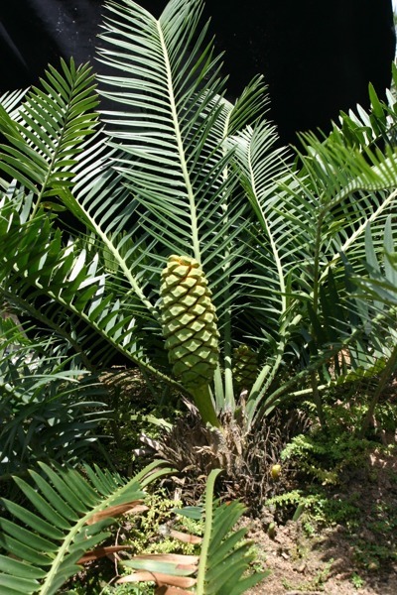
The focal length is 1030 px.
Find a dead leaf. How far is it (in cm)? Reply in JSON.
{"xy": [159, 579], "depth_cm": 204.9}
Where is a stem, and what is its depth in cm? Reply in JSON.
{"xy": [206, 532], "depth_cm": 220.8}
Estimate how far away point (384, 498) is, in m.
2.69
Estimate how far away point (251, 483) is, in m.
2.70
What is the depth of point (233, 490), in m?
2.71
